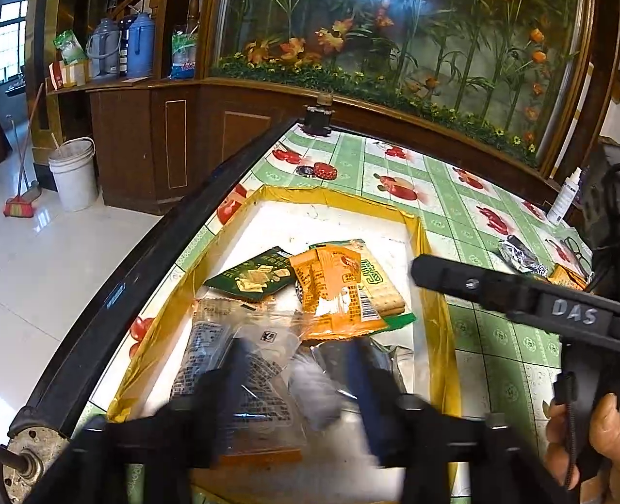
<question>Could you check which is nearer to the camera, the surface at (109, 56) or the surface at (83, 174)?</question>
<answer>The surface at (109, 56).</answer>
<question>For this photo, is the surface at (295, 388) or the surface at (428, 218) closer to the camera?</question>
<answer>The surface at (295, 388).</answer>
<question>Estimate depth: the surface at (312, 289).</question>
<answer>Approx. 23.3 centimeters.</answer>
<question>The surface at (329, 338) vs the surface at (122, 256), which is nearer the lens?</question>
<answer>The surface at (329, 338).</answer>
